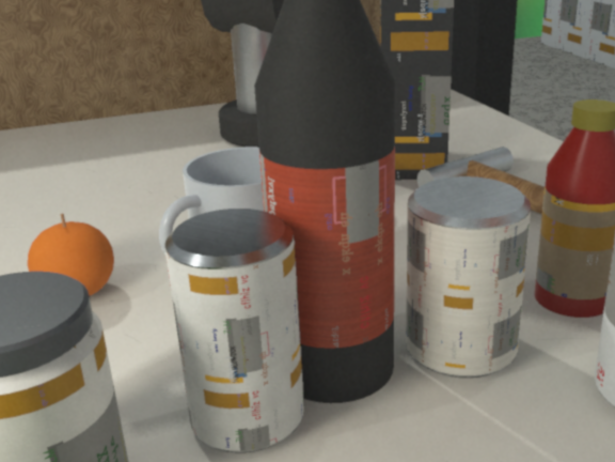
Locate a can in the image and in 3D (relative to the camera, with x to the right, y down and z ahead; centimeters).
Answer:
(466,275), at (9.2, 2.6, 42.3)

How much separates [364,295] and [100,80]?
2.308ft

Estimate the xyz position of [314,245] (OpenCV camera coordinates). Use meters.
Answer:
(0.004, 0.008, 0.399)

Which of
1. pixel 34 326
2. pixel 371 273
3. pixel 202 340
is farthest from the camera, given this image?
pixel 371 273

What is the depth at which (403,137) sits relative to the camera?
29.43 inches

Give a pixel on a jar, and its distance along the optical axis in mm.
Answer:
(24, 385), 321 mm

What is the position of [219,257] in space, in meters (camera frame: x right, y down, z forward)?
(-0.042, 0.013, 0.358)

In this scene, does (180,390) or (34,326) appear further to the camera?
(180,390)

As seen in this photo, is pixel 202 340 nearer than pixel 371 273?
Yes

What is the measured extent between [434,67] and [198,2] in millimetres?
422

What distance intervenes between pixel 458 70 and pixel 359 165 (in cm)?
150.3

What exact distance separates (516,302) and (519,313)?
14 mm

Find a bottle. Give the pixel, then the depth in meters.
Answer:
(582, 212), 0.481 meters

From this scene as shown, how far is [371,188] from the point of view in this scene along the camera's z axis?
1.285ft

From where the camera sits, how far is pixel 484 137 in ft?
2.897

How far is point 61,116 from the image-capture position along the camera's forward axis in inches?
39.54

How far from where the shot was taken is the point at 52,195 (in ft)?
2.533

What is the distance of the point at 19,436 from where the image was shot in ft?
1.076

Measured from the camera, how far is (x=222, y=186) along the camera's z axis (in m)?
0.555

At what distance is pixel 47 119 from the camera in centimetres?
100.0
